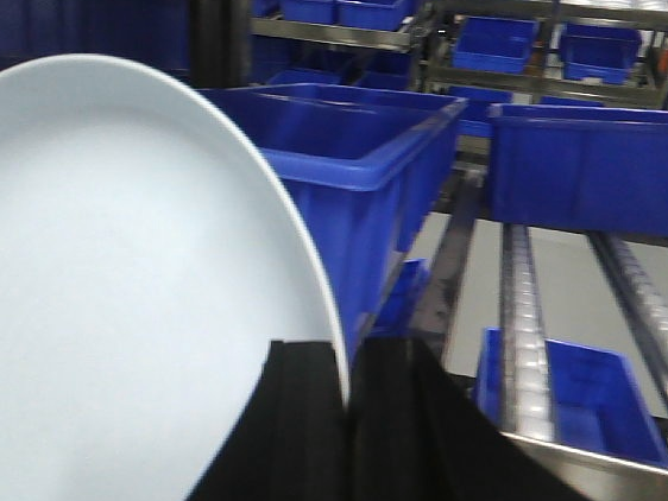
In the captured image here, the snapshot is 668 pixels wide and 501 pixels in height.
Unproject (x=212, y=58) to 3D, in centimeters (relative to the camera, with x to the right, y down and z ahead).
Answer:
(-20.2, -32.0, 97.1)

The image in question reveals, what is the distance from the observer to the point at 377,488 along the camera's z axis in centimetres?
8.1

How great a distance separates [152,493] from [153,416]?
18mm

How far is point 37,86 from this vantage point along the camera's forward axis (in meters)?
0.15

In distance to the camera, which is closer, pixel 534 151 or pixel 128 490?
pixel 128 490

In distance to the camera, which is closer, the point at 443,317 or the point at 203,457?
the point at 203,457

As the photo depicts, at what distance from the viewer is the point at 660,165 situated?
833 mm

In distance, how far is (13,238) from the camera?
0.16m

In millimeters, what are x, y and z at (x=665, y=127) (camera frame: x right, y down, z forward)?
(463, -173, 818)

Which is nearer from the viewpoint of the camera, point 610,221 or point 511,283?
point 511,283

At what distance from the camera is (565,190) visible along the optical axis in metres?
0.88

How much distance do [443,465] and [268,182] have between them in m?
0.08

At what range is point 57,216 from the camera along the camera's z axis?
15.7 centimetres

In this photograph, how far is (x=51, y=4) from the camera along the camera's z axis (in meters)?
0.94

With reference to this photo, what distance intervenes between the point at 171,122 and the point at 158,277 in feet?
0.13

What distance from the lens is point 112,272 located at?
0.15 metres

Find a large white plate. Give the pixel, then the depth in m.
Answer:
(117, 298), 0.155 m

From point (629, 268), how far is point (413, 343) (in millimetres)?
773
